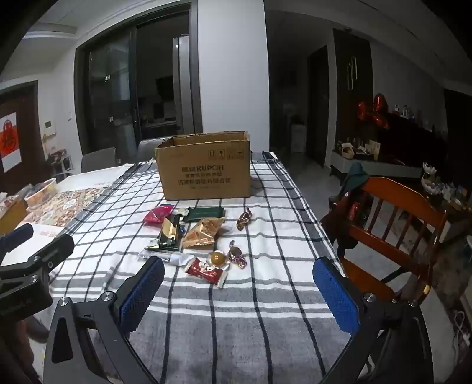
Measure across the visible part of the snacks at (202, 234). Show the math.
Real span: about 5.0 cm
Endpoints: (201, 218), (204, 246)
Apparent span = sqrt((204 - 201)^2 + (246 - 218)^2) = 28 px
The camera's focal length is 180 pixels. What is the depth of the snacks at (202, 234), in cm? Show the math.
Distance = focal length * real span / apparent span = 180 * 5.0 / 28 = 32.1 cm
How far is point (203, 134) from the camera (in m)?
0.518
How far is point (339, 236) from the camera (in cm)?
54.9
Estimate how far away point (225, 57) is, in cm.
116.7
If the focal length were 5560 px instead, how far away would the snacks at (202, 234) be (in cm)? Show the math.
Distance = focal length * real span / apparent span = 5560 * 5.0 / 28 = 992.9 cm
